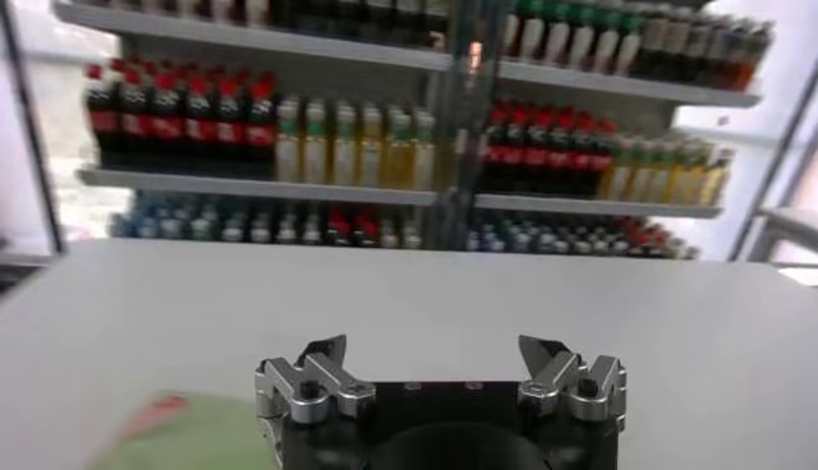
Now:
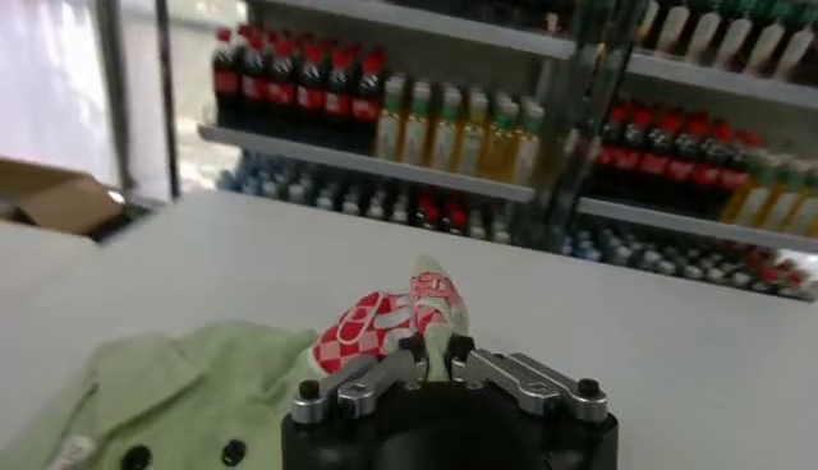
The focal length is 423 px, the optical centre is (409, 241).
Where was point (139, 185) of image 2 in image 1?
[12, 243]
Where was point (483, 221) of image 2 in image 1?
[394, 229]
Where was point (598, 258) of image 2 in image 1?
[503, 247]
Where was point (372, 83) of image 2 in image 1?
[264, 108]
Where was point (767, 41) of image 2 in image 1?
[607, 44]
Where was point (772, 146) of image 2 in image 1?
[626, 130]
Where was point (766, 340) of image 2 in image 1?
[632, 295]
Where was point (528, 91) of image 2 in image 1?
[418, 102]
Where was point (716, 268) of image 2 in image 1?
[600, 240]
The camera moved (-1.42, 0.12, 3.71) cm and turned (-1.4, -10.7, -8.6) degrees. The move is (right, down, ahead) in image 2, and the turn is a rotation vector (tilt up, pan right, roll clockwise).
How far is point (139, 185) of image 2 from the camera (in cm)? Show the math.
Same point in image 1: (12, 243)
Lens distortion: small
Corrected for the turn = (12, 243) rotated by (1.4, 10.7, 8.6) degrees = (143, 187)
Shift in x = 143 - 139 = 4 px, too small to triangulate
Depth ~ 191.6 cm
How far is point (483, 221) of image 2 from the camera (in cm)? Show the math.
Same point in image 1: (394, 229)
Lens distortion: small
Corrected for the turn = (394, 229) rotated by (1.4, 10.7, 8.6) degrees = (476, 222)
Shift in x = 476 - 483 = -7 px, too small to triangulate
Depth ~ 128.5 cm
